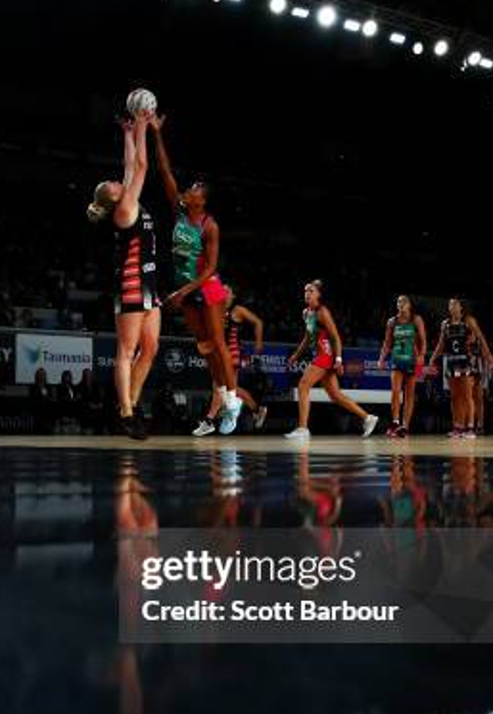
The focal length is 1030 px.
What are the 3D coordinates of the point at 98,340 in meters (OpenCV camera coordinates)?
(-2.41, -0.26, 16.75)

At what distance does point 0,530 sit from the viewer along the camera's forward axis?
1553 millimetres

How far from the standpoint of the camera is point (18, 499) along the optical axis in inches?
83.4

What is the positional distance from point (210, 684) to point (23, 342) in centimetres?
1554

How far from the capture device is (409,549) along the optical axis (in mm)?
1254

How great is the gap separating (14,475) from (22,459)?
0.99 m

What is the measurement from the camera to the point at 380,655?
75 cm

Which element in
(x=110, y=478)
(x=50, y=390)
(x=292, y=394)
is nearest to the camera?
(x=110, y=478)

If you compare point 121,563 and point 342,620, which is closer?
point 342,620

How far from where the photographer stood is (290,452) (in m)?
5.24

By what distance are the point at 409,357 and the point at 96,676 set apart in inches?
463

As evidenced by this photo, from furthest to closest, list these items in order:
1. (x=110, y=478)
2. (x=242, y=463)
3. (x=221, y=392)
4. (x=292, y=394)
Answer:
(x=292, y=394)
(x=221, y=392)
(x=242, y=463)
(x=110, y=478)

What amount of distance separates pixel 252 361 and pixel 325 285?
6158 millimetres

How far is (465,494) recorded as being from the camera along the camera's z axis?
228 centimetres

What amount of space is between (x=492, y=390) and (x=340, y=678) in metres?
23.4

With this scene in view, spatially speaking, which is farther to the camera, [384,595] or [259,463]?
[259,463]

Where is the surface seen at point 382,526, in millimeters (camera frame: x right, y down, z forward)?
(203, 254, 1545)

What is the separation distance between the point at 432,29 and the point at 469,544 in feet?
58.6

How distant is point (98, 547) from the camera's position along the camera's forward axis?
1.34 meters

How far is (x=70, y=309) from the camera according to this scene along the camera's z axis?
18806 mm

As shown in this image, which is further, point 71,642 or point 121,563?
point 121,563

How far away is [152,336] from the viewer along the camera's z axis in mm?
6494

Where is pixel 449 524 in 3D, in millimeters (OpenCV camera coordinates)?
(307, 254, 1567)
